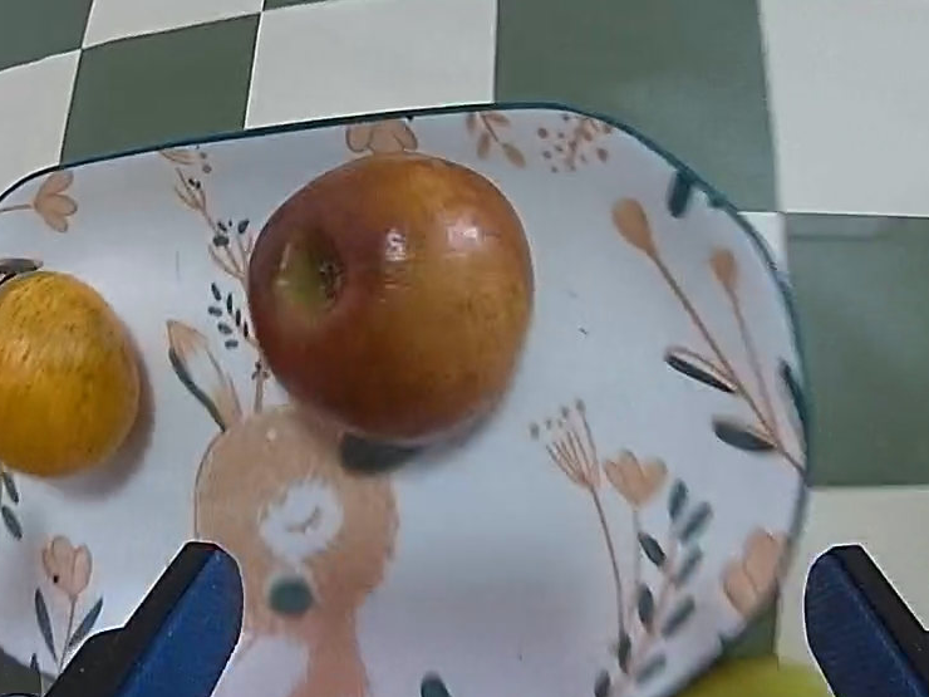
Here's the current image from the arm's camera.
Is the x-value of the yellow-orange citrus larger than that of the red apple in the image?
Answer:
No
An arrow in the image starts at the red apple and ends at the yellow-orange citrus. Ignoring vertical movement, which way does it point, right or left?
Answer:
Left
